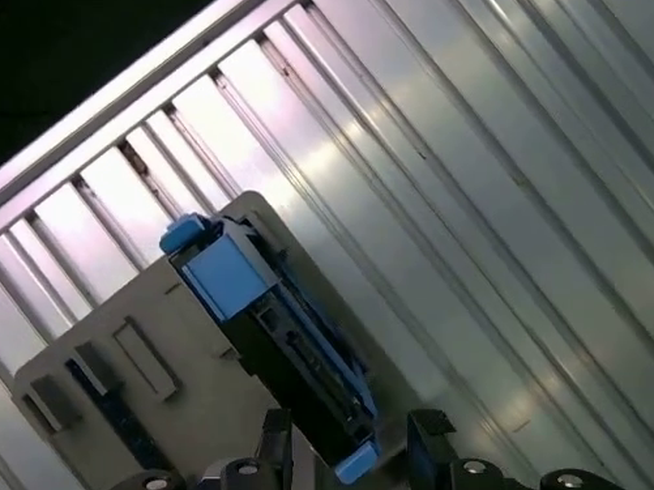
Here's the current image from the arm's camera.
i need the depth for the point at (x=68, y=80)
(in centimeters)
117.4cm

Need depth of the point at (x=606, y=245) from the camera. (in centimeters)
35.6cm

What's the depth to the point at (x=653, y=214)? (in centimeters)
35.7cm

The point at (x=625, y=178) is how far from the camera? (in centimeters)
35.7cm

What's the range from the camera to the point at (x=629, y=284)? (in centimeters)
35.6cm

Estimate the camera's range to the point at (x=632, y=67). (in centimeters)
35.7cm

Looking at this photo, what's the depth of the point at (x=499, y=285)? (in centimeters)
35.6cm

